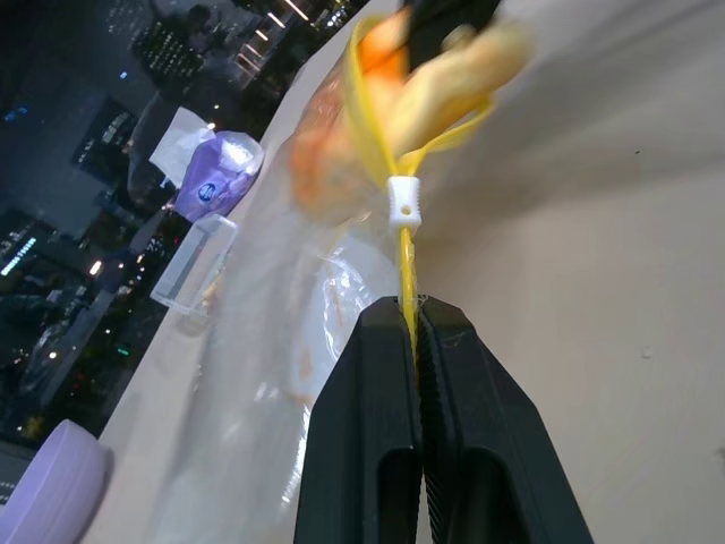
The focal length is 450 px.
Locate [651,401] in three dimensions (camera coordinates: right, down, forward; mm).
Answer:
(72, 32, 110)

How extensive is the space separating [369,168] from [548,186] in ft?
0.27

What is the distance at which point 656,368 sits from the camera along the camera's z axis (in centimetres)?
11.3

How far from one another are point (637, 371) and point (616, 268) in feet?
0.11

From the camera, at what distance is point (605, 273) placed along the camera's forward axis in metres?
0.14

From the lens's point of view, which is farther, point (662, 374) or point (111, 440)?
point (111, 440)

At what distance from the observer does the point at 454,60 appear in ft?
0.46

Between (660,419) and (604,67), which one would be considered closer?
(660,419)

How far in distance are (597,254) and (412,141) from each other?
0.227ft

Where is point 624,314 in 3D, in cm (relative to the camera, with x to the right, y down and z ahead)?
(7.4, 1.2, 12.6)

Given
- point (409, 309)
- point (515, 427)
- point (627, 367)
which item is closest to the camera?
point (515, 427)

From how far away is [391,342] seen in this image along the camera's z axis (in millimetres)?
73

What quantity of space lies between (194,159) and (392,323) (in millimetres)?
547

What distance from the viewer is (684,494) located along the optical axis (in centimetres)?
9.6

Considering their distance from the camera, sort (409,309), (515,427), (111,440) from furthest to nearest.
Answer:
(111,440)
(409,309)
(515,427)

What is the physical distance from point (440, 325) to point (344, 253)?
0.258 feet

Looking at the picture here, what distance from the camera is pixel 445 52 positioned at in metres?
0.14

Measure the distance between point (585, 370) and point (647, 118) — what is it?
0.09 metres

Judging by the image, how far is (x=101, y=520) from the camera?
0.36 metres

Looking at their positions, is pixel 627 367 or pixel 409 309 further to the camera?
pixel 627 367

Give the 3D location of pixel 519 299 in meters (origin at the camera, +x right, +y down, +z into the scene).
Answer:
(0.055, 0.009, 0.156)

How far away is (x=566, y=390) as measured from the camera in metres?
0.13

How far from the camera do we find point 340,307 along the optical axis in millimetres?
150
